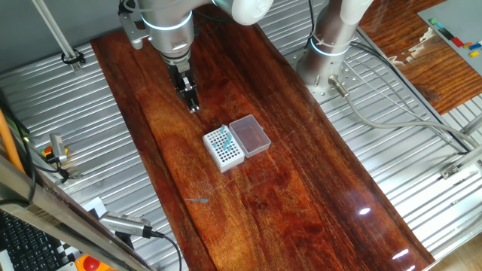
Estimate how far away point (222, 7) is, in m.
0.647
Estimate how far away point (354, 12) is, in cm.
92.4
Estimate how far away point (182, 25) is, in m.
0.692
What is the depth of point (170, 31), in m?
0.689
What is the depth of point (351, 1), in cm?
87.9
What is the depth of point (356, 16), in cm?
94.8
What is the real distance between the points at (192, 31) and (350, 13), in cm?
44.6
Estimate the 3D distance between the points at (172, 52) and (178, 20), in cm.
8.5
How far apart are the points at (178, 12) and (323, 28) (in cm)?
51.4
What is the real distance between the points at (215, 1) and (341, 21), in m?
0.449
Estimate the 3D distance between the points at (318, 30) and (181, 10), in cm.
51.7
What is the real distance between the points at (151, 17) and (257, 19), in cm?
20.1
